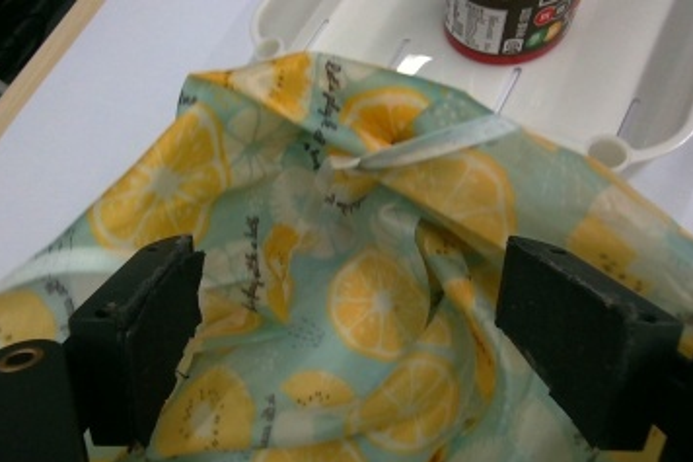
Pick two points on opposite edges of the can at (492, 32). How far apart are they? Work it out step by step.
True size ≈ 5.7 cm
Edge pixels: (446, 32), (565, 32)
Size in the image = 565 − 446 = 119 px
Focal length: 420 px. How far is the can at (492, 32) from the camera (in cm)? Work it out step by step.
Depth = focal length × true size ÷ size in the image = 420 × 5.7 ÷ 119 = 20.1 cm
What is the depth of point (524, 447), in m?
0.14
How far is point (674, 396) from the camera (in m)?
0.06
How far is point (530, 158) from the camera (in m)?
0.12
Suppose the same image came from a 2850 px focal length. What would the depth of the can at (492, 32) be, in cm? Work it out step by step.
Depth = focal length × true size ÷ size in the image = 2850 × 5.7 ÷ 119 = 136.5 cm
